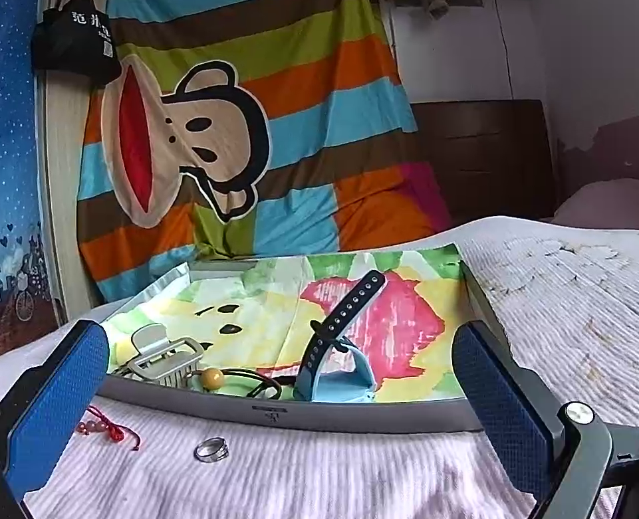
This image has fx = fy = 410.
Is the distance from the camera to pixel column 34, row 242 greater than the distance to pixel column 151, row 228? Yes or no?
No.

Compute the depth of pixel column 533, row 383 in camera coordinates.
81 millimetres.

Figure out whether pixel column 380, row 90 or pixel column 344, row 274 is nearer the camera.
Pixel column 344, row 274.

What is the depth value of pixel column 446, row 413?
235 millimetres.

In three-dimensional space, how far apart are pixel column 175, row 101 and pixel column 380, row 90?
805 millimetres.

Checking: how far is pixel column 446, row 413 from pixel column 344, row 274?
252 millimetres.

